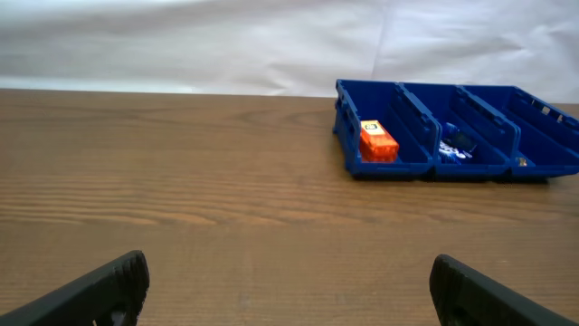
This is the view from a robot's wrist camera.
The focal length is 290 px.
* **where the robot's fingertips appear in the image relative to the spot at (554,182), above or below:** below
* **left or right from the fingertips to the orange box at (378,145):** right
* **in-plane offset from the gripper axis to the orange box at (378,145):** right 0.103 m; down 0.072 m
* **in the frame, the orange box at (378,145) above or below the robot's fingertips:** above
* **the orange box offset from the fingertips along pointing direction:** 0.281 m
